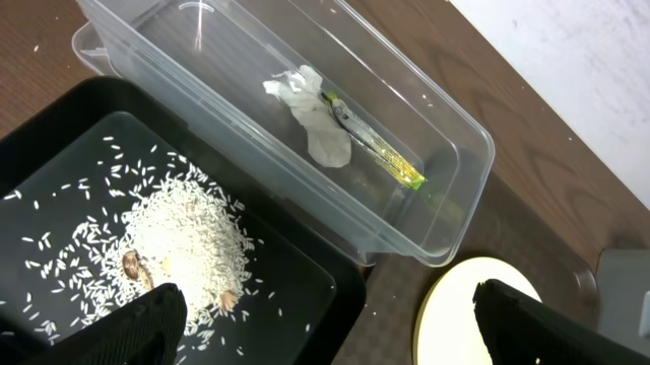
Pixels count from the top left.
(1) Sideways move to line up with the black tray at (53, 150), please.
a: left 20.5 cm b: right 20.5 cm
Solution: a
(2) Depth of the white tissue at (297, 89) from the viewer?
a: 29.8 cm b: 16.4 cm
Solution: a
(3) For the fingers to point straight at the white tissue at (297, 89), how much horizontal and vertical travel is needed?
a: right 2.7 cm / up 1.7 cm b: left 2.7 cm / up 1.7 cm
Solution: b
(4) Along the direction of approach, how far does the black tray at (53, 150) lie ahead of the tips?
a: 15.9 cm b: 7.2 cm c: 10.7 cm
Solution: a
